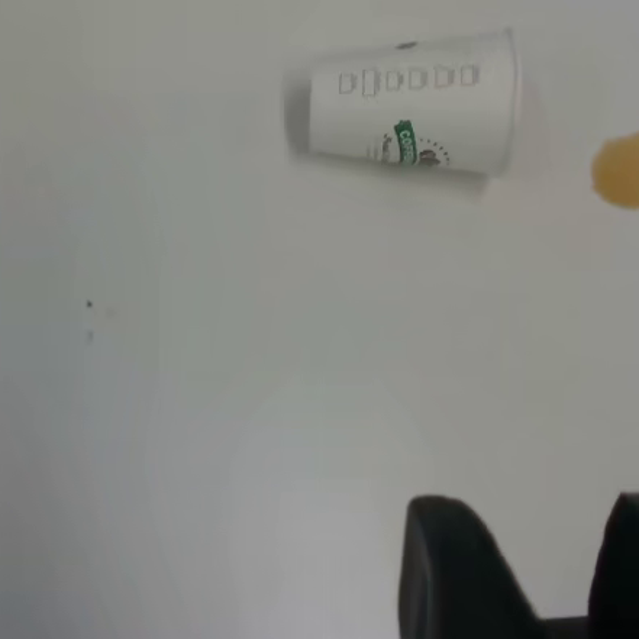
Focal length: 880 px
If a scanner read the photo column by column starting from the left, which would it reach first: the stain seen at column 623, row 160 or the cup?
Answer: the cup
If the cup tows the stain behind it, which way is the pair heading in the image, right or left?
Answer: left
